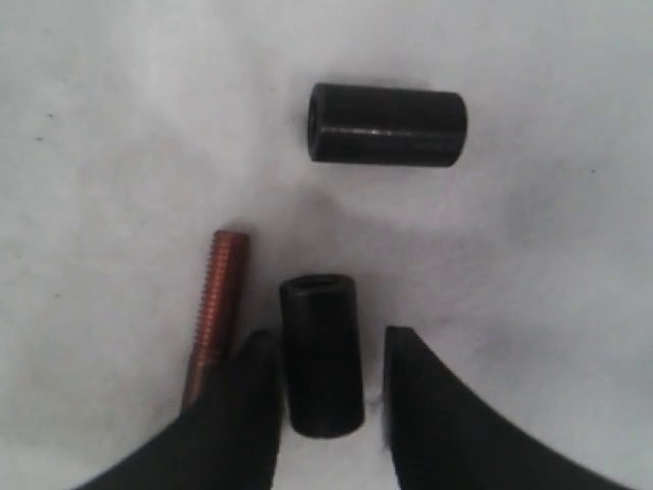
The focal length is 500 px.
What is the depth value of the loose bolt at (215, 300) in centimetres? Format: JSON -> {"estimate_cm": 11}
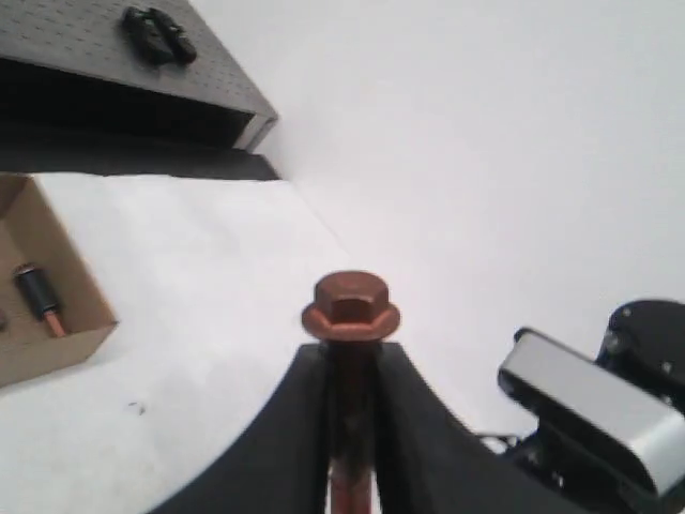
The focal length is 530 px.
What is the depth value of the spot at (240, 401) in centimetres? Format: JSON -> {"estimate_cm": 49}
